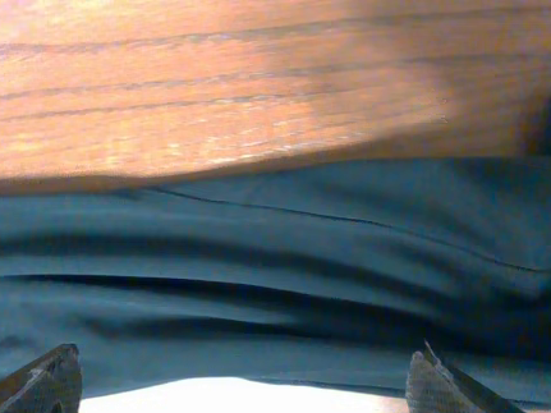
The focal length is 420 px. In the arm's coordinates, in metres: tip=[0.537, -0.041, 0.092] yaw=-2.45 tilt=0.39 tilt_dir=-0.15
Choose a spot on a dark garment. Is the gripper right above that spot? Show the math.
Dark garment: pixel (281, 276)
Going straight down, the gripper lands at: (304, 275)
Offset right in the image: about -0.010 m
Offset up in the image: about -0.002 m
Image right, in the arm's axes = (cos(yaw), sin(yaw)) = (cos(-2.45), sin(-2.45)) = (-0.770, -0.638)
Image up, in the arm's axes = (-sin(yaw), cos(yaw)) = (0.638, -0.770)
Move = offset right * image right + offset up * image up = -0.010 * (-0.770, -0.638) + (-0.002) * (0.638, -0.770) = (0.006, 0.008) m
Target = tip + move = (0.537, -0.041) + (0.006, 0.008) = (0.543, -0.033) m
Length of the move = sqrt(0.006^2 + 0.008^2) = 0.010 m
Lined up (within 0.02 m)? 0.010 < 0.02, so yes
